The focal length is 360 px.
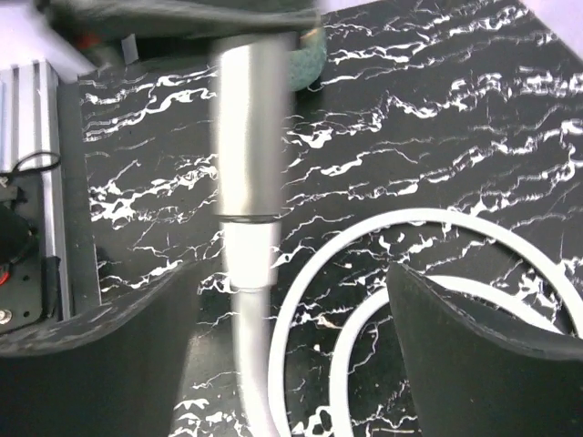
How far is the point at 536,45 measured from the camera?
529 mm

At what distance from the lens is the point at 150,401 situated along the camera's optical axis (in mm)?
102

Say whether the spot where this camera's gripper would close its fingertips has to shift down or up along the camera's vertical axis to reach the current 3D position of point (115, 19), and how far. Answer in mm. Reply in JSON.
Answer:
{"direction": "up", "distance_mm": 85}

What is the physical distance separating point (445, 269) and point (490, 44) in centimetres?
38.1

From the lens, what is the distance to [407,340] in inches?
4.67

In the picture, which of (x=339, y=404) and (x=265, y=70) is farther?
(x=339, y=404)

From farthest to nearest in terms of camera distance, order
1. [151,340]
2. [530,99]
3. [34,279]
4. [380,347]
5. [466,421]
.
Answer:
[530,99]
[34,279]
[380,347]
[151,340]
[466,421]

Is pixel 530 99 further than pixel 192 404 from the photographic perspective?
Yes

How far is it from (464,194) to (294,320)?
24.5 centimetres

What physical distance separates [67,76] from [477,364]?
67.3cm

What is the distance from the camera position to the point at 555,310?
35.3cm

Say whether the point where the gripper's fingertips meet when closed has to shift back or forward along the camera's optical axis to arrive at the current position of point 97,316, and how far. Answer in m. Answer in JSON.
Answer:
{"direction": "back", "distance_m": 0.059}

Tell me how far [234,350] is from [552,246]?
0.35 m

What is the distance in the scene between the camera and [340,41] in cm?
54.3

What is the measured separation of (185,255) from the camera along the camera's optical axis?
1.282ft

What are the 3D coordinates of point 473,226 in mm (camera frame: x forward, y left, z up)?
(390, -196, -4)

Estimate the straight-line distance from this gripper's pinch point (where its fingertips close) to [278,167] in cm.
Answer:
4.3

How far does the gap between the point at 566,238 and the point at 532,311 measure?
0.329 feet

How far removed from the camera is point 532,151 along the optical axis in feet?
1.45

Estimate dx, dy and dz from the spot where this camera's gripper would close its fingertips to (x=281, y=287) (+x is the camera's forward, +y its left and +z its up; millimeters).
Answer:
(222, 13, -48)

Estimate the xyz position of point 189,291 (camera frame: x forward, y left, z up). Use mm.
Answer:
(135, 40, -26)

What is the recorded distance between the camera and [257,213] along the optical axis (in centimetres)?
14.7

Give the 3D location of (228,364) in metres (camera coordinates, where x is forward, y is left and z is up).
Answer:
(0.338, 0.064, -0.135)

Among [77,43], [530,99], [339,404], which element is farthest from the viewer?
[530,99]

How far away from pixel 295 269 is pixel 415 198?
16.5 cm

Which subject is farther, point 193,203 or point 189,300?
point 193,203

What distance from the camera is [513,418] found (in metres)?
0.06
